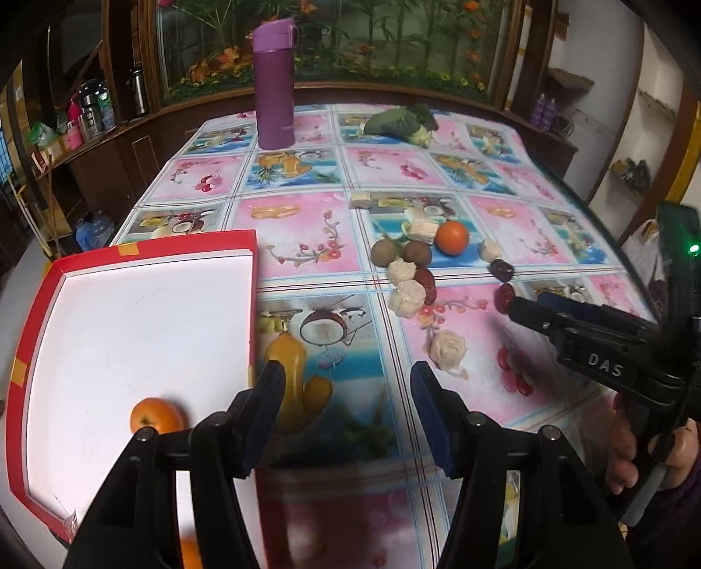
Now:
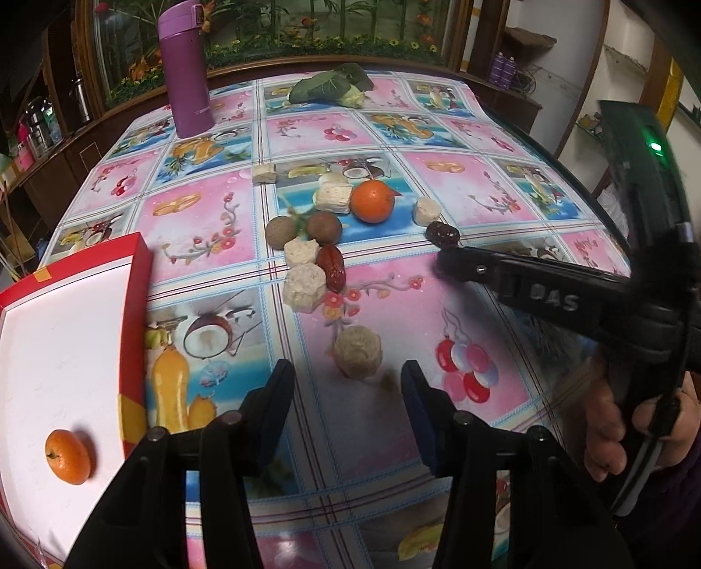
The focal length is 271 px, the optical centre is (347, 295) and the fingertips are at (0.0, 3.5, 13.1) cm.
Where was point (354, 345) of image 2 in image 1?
[449, 342]
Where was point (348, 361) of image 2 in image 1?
[444, 354]
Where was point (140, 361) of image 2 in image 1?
[256, 342]
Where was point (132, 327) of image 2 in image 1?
[254, 311]
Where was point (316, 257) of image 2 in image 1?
[414, 276]
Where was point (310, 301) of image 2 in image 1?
[413, 309]
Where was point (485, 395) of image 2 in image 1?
[529, 390]
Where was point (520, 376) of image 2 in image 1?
[555, 380]
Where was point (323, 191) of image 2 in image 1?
[416, 224]
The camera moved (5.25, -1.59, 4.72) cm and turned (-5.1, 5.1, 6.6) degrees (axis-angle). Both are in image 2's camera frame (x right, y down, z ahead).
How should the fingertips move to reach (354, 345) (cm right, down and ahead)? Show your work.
Match in image 1: (449, 342)
Lens distortion: too large to triangulate
Depth by eye ~ 13.6 cm
Right of the camera = (x - centre x) * depth / focal length = (354 - 347) * 13.6 / 271 = 0.4 cm
Down from the camera = (y - centre y) * depth / focal length = (345 - 295) * 13.6 / 271 = 2.5 cm
Offset = (right, down, depth) - fingertips = (0.4, 2.5, 13.6) - (0.0, 3.5, 13.1) = (0.4, -1.0, 0.5) cm
Would closing now pinch that exact spot? maybe
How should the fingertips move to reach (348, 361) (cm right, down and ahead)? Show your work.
Match in image 1: (444, 354)
Lens distortion: too large to triangulate
Depth by eye ~ 13.1 cm
Right of the camera = (x - centre x) * depth / focal length = (348 - 347) * 13.1 / 271 = 0.0 cm
Down from the camera = (y - centre y) * depth / focal length = (361 - 295) * 13.1 / 271 = 3.2 cm
Offset = (right, down, depth) - fingertips = (0.0, 3.2, 13.1) - (0.0, 3.5, 13.1) = (0.0, -0.3, 0.0) cm
Would closing now pinch that exact spot? yes
